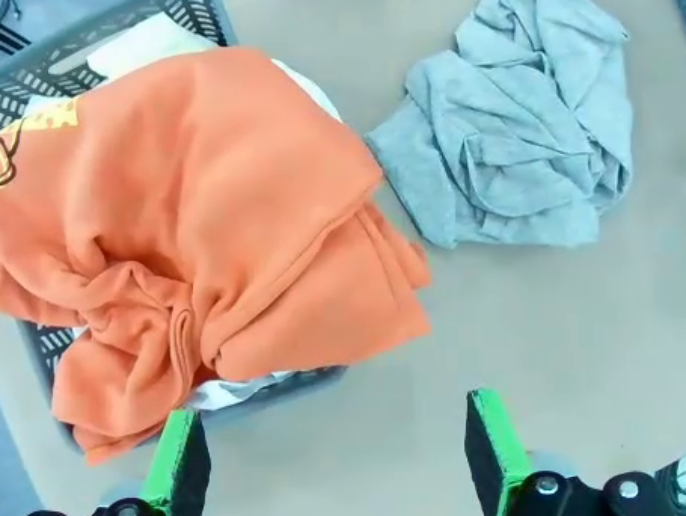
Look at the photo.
<question>If you stretched a string from pixel <477, 94> straight to pixel <489, 228>, how long would it be, in centimeters?</question>
<answer>~11.3 centimeters</answer>
<question>Along the viewing direction, how far away is pixel <462, 421>, in centimeters?</question>
<answer>~48.2 centimeters</answer>
<question>camera distance: pixel <5, 82> less than pixel <489, 228>?</question>
<answer>yes</answer>
<question>Is pixel <279, 6> nearer the camera than pixel <235, 91> is?</question>
<answer>no</answer>
<question>please estimate depth for pixel <477, 94>
I need it in centimeters.</question>
<answer>~43.6 centimeters</answer>
